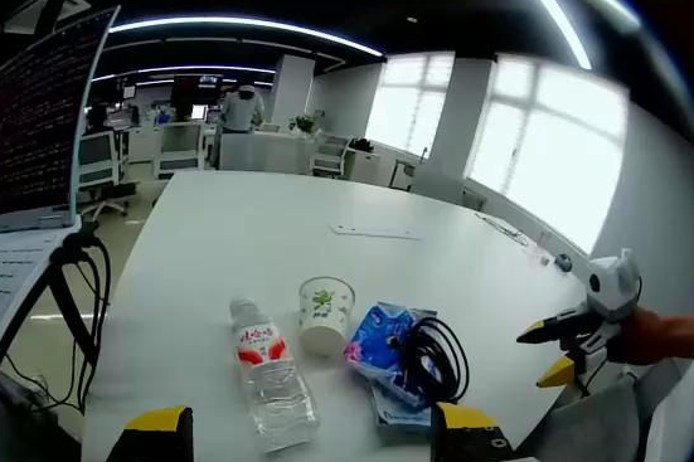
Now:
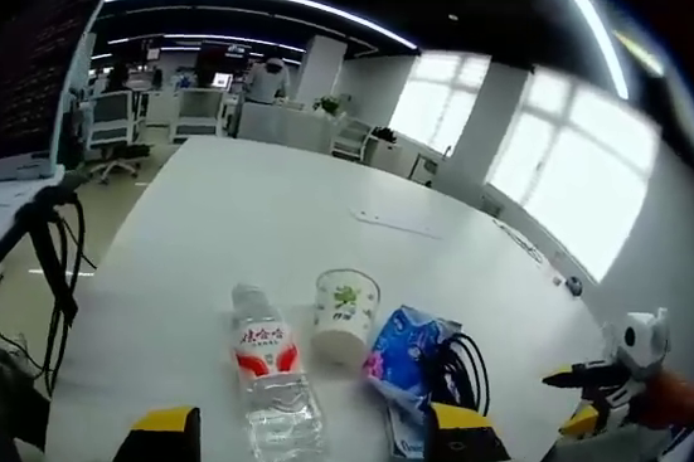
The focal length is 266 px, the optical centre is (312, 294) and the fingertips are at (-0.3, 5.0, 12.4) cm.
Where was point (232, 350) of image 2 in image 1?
[233, 351]
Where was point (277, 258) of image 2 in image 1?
[265, 276]
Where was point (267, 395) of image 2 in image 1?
[265, 385]
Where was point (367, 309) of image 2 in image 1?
[341, 306]
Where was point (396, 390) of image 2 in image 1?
[375, 371]
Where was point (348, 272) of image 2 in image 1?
[324, 279]
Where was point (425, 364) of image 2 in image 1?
[399, 347]
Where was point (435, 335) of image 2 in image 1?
[408, 323]
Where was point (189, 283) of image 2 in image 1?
[191, 304]
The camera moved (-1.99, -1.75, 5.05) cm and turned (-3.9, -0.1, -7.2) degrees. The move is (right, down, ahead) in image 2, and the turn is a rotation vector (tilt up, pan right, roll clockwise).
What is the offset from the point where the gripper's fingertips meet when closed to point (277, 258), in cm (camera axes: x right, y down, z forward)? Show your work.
Match in image 1: (265, 276)
Lens distortion: small
With the camera's turn undone = (265, 276) rotated by (3.9, 0.1, 7.2) degrees = (269, 252)
Disparity in x = 269 - 277 = -8 px, too small to triangulate
Depth ~ 36.8 cm
Right of the camera = (x - centre x) * depth / focal length = (277 - 312) * 36.8 / 266 = -4.8 cm
Down from the camera = (y - centre y) * depth / focal length = (258 - 294) * 36.8 / 266 = -5.0 cm
Offset = (right, down, depth) - fingertips = (-4.8, -5.0, 36.8) - (-0.3, 5.0, 12.4) = (-4.5, -10.0, 24.4) cm
Between the fingers? no
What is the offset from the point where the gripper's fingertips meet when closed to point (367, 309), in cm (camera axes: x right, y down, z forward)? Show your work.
Match in image 1: (341, 306)
Lens distortion: small
With the camera's turn undone = (341, 306) rotated by (3.9, 0.1, 7.2) degrees = (341, 291)
Disparity in x = 341 - 367 = -26 px
Pixels from centre = 341 - 312 = 29 px
Depth = (focal length * move right - pixels from centre * move ahead) / disparity = (266 * (-1.99) - 29 * 5.05) / (-26) = (-529.34 - 146.45) / (-26) = -675.79 / (-26) = 26.0 cm
Right of the camera = (x - centre x) * depth / focal length = (367 - 312) * 26.0 / 266 = 5.4 cm
Down from the camera = (y - centre y) * depth / focal length = (309 - 294) * 26.0 / 266 = 1.5 cm
Offset = (right, down, depth) - fingertips = (5.4, 1.5, 26.0) - (-0.3, 5.0, 12.4) = (5.7, -3.5, 13.6) cm
Between the fingers? no
